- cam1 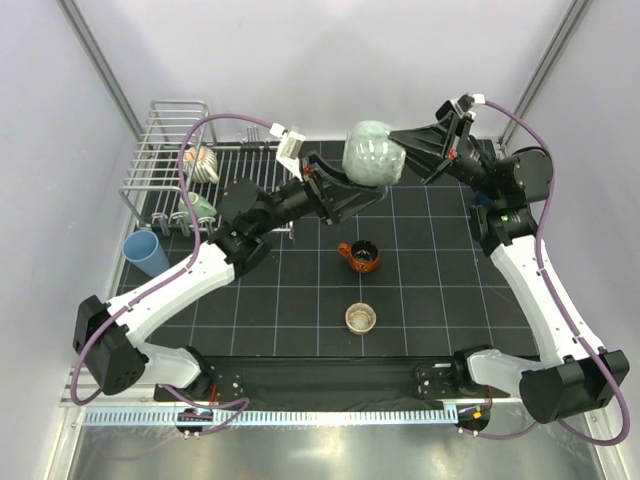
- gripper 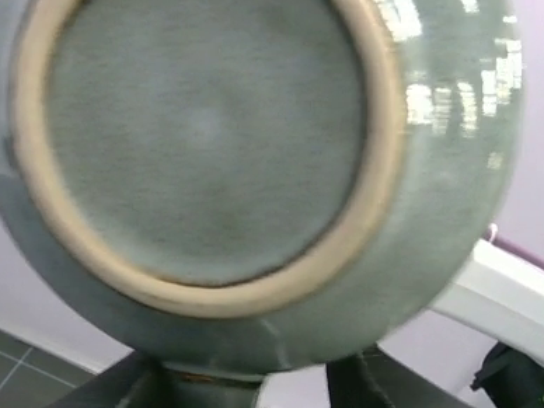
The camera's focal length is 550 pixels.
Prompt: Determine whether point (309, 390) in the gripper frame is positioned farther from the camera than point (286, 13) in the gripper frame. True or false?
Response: true

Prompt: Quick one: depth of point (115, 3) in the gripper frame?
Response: 7.7 cm

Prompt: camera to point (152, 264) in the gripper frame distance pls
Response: 8.2 cm

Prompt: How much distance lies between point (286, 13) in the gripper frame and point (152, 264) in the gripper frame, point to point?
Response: 4.0 cm

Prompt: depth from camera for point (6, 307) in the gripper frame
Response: 73.7 cm

